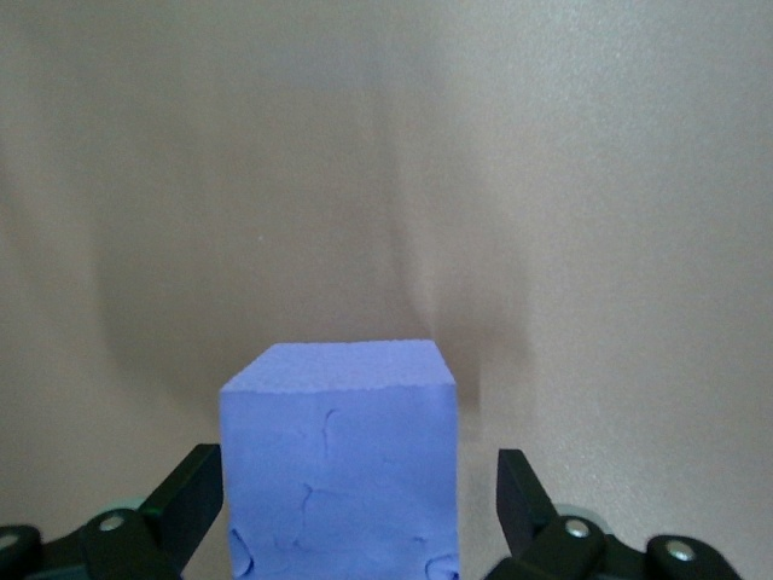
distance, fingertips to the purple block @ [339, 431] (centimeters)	6
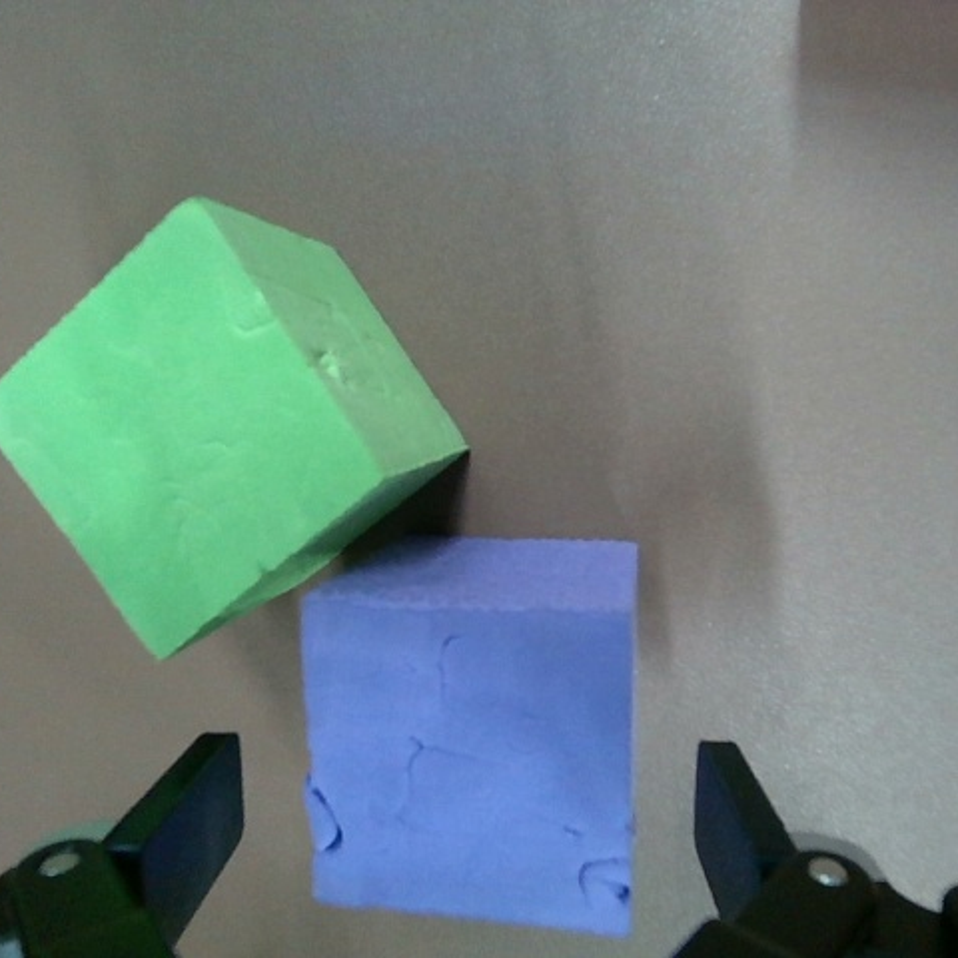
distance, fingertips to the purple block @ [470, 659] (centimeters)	4
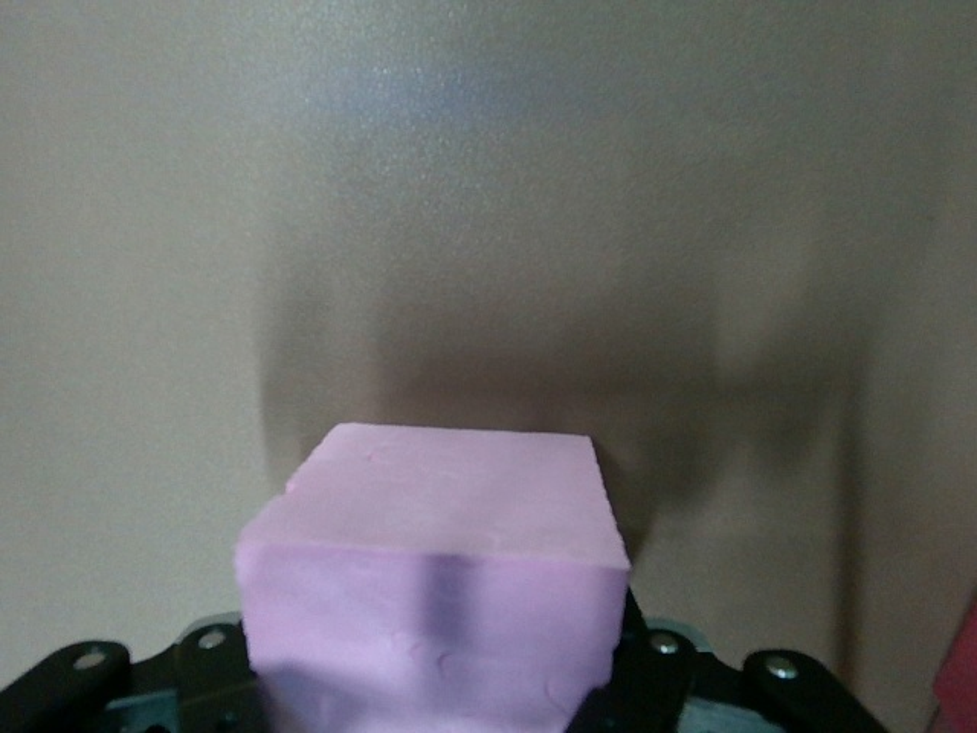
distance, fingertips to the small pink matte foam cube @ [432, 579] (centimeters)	8
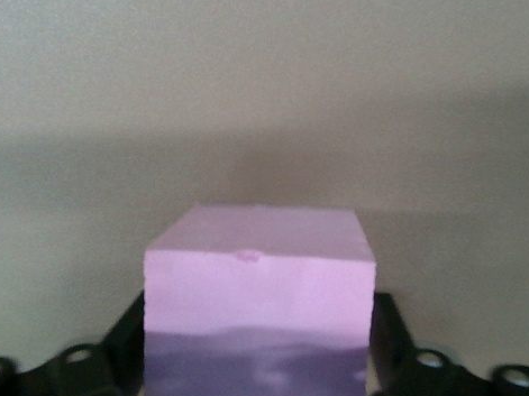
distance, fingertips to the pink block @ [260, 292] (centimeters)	6
